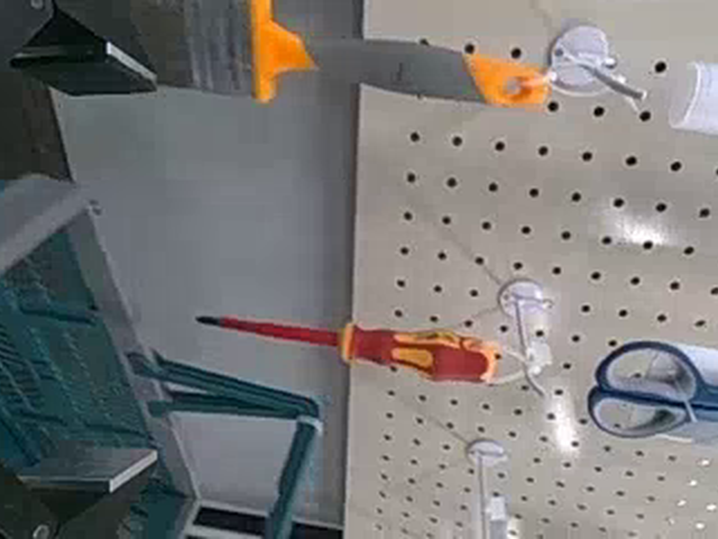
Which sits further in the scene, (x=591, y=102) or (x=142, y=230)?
(x=142, y=230)

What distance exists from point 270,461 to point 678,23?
55.4 cm

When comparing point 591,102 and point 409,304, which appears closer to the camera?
point 591,102

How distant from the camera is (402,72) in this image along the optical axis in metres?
0.231

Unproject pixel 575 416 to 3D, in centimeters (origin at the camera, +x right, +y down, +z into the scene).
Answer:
(19.2, 13.1, 41.6)

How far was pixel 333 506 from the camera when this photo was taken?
23.21 inches

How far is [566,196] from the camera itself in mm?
328

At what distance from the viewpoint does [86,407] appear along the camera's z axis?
361mm

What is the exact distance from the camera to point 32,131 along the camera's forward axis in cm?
40.4

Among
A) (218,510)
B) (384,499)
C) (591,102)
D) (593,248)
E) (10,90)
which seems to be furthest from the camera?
(218,510)

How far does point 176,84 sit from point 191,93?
0.133m

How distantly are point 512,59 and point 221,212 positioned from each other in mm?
259

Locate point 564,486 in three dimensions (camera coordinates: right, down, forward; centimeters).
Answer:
(20.2, 21.3, 46.0)

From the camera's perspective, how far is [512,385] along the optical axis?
16.29 inches

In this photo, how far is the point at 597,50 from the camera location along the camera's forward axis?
0.278m

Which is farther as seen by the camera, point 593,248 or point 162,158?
point 162,158

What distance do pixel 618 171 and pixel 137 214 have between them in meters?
0.389

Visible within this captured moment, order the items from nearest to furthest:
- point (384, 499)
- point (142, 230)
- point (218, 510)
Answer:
point (142, 230), point (384, 499), point (218, 510)

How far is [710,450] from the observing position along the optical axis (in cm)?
40.6

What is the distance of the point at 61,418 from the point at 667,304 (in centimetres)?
46.3

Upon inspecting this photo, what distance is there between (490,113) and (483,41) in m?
0.044

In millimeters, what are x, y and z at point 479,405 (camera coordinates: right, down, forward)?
(109, 123, 431)

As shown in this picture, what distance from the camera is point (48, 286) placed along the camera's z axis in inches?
11.55
